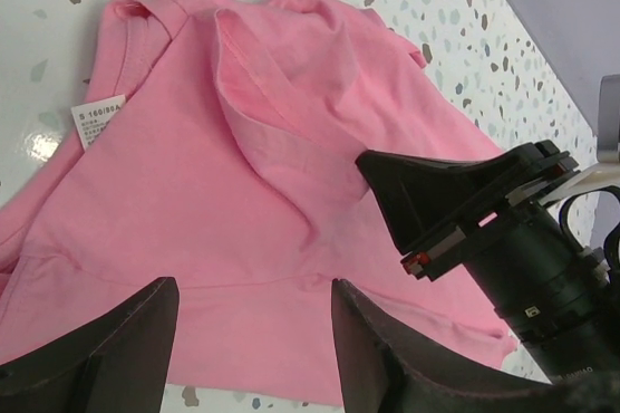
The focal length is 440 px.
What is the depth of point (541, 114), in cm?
63.3
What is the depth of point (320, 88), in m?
0.35
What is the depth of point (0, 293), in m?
0.22
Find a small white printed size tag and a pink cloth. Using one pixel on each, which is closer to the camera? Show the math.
Small white printed size tag: pixel (93, 115), depth ≈ 23.8 cm
Pink cloth: pixel (221, 184), depth ≈ 30.5 cm
Depths: 23.8 < 30.5
Closer: small white printed size tag
